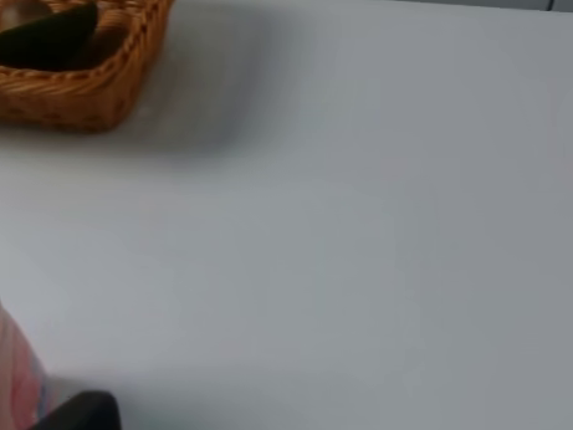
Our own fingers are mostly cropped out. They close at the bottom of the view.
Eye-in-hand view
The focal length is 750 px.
In the direction the gripper is pointing, how far off is the pink bottle at (10,362)?
Roughly 19.4 centimeters
left/right distance from the fingertips to the pink bottle at (10,362)
17.4 centimeters to the left
